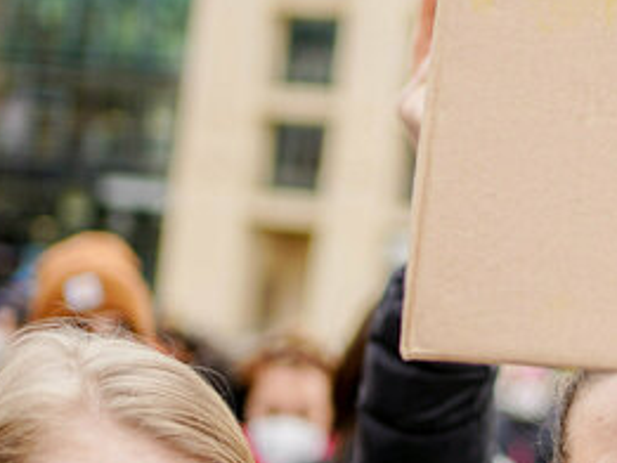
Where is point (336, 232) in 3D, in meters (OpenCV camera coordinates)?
(0.70, 0.03, 33.45)

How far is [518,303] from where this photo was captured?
133 cm

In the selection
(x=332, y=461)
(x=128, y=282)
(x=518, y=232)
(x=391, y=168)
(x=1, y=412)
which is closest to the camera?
(x=518, y=232)

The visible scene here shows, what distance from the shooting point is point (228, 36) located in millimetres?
35173

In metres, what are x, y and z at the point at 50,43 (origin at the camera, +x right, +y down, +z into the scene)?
(-6.31, -4.67, 36.73)

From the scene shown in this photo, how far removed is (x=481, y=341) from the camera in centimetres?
132

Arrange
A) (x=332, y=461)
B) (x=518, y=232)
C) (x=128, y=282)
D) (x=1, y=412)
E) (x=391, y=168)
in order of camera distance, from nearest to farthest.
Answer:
(x=518, y=232) < (x=1, y=412) < (x=332, y=461) < (x=128, y=282) < (x=391, y=168)

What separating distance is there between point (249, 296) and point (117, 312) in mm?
31214

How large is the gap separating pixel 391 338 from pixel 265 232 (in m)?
33.7

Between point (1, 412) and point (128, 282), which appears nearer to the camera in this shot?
point (1, 412)

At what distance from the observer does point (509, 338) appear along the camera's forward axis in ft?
4.33

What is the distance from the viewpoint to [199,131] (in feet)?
115

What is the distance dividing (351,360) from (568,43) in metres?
2.13

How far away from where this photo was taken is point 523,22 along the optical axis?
1.38 meters

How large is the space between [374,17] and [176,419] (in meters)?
32.1

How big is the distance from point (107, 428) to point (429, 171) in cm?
70

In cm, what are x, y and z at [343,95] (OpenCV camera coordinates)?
(88, -322, 3358)

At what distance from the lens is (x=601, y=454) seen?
1751mm

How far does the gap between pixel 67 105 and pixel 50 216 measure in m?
2.83

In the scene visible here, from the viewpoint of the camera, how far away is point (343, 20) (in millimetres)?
34350

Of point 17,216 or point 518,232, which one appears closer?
point 518,232

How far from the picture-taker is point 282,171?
35.1 meters

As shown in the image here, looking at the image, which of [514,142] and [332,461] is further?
[332,461]
